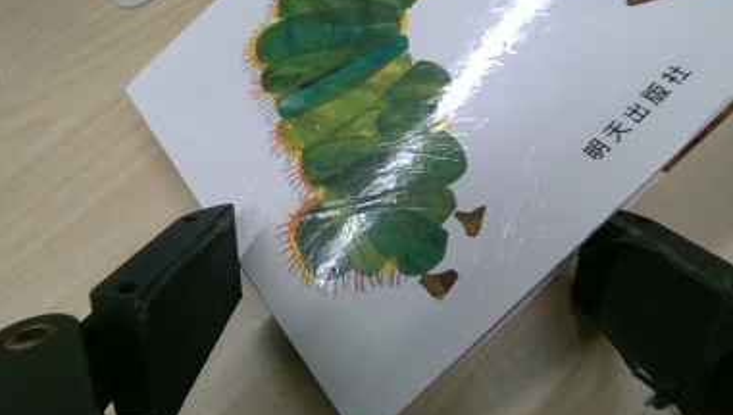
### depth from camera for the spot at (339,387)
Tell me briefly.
7.9 cm or so.

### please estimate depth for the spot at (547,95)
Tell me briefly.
8.2 cm.

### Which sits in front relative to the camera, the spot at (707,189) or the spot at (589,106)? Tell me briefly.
Should be the spot at (589,106).

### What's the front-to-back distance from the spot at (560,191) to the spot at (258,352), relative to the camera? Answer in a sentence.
The spot at (258,352) sits 3.0 cm further back.

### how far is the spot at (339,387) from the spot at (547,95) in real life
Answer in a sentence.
I'd say 7.0 cm.

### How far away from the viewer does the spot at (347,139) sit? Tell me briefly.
About 9.3 cm from the camera.

